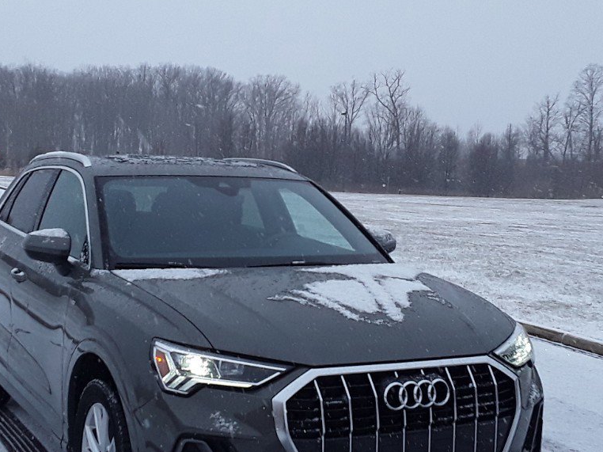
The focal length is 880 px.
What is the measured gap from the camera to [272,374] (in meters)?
3.27

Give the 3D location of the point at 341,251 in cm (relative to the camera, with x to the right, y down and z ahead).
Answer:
(23, 14, 498)

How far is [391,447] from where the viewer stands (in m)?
3.30

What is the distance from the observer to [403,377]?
3.37 metres

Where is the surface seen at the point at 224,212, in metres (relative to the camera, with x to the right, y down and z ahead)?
(-0.43, -0.07, 4.91)

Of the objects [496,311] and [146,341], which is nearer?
[146,341]

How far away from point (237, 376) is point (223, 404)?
0.37 ft

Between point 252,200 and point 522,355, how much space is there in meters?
1.92

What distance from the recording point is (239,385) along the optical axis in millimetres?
3272

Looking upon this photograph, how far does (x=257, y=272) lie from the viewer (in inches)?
168

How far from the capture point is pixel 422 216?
31.8 metres

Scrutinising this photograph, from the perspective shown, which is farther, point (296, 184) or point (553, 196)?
point (553, 196)

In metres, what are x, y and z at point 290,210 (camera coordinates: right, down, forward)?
(-0.06, -0.09, 5.27)

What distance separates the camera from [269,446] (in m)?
3.21

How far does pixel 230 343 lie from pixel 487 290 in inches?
355

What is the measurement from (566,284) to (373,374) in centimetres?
1034

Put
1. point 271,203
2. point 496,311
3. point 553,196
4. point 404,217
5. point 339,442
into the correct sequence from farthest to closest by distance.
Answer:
point 553,196 → point 404,217 → point 271,203 → point 496,311 → point 339,442

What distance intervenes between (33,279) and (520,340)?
8.62ft

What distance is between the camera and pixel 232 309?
11.9 feet

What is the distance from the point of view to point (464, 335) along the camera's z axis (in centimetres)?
367

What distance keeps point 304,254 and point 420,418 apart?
5.20ft

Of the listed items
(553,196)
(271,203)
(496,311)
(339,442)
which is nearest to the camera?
(339,442)

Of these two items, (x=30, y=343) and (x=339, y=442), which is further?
(x=30, y=343)
